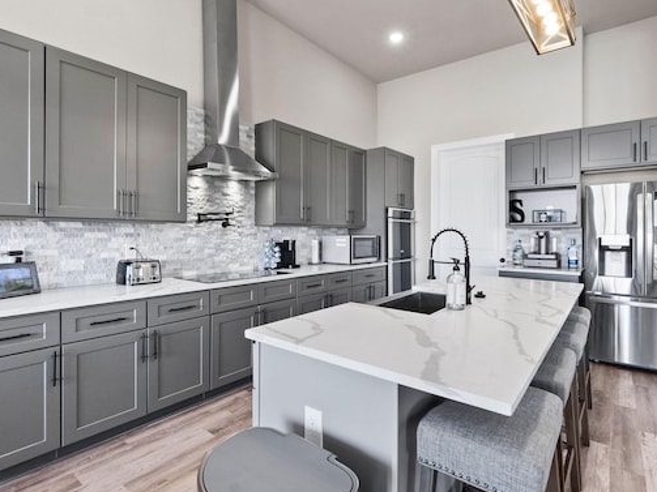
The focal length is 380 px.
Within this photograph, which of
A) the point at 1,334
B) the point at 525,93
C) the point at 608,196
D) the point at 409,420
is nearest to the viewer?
the point at 409,420

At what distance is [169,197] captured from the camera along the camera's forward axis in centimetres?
290

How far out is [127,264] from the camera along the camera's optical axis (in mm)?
2798

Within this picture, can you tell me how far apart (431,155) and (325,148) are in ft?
5.49

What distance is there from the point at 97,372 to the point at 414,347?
192 centimetres

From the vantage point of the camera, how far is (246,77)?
3.88m

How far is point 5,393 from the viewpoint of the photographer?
1.95 meters

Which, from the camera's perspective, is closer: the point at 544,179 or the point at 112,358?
the point at 112,358

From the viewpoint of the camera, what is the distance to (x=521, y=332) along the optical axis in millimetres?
1510

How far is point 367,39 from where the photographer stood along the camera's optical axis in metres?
4.46

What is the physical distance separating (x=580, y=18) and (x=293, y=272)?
4000 millimetres

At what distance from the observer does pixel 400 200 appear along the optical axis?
5.07 m

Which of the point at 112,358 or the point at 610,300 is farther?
the point at 610,300

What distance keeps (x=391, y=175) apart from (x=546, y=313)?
336cm

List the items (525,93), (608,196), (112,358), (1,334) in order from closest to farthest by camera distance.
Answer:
(1,334), (112,358), (608,196), (525,93)

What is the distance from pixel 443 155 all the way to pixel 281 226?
255cm

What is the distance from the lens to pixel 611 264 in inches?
140

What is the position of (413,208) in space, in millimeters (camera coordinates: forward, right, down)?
(5354, 1212, -544)

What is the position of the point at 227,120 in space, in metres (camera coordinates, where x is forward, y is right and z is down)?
(3.37, -0.89, -1.12)

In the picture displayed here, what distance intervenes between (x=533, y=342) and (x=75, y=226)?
2.85 meters

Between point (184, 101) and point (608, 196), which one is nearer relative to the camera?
point (184, 101)

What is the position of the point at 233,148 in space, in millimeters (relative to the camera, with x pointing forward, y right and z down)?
(3304, -824, -855)

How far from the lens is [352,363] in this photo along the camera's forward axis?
47.0 inches
